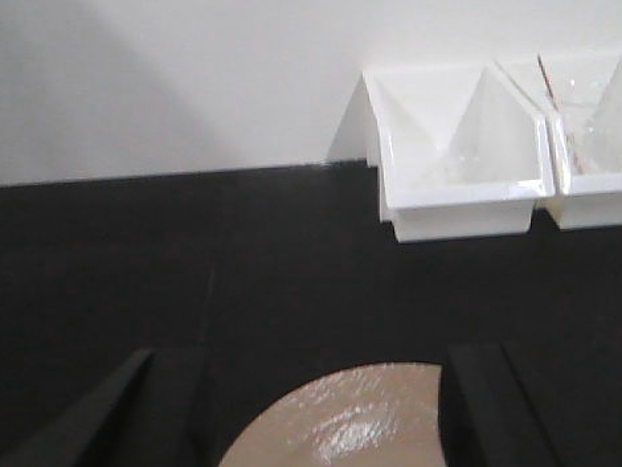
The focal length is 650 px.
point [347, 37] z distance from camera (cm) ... 74.1
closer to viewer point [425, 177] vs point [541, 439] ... point [541, 439]
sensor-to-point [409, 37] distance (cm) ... 74.2
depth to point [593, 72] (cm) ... 75.5
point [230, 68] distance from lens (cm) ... 75.7
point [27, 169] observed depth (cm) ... 81.7
